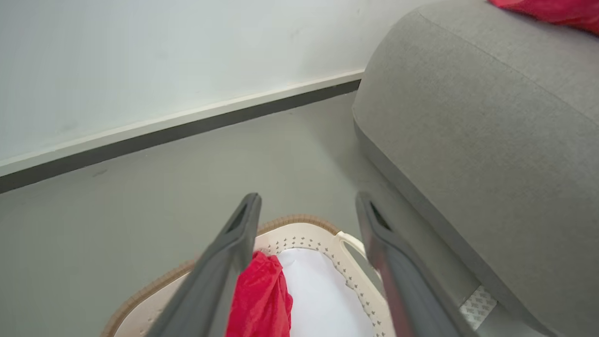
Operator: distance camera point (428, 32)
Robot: ~35.8 cm
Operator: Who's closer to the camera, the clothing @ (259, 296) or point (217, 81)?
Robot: the clothing @ (259, 296)
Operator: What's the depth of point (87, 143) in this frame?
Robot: ~47.6 cm
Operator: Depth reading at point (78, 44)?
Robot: ~37.3 cm
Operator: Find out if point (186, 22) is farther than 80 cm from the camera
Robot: no
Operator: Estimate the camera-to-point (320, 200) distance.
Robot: ~52.6 cm
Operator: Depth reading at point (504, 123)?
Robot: ~28.7 cm
